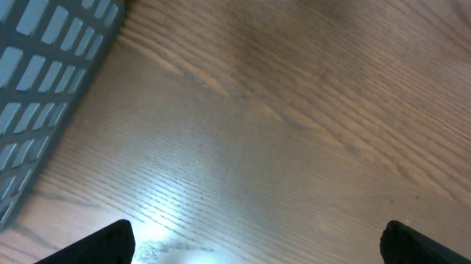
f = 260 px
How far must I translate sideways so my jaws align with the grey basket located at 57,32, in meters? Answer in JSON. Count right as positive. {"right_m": -0.140}
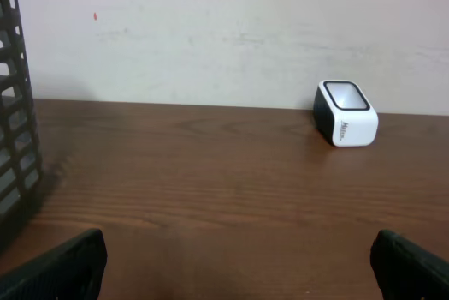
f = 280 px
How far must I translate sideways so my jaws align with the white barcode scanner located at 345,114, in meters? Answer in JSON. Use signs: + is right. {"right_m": 0.183}
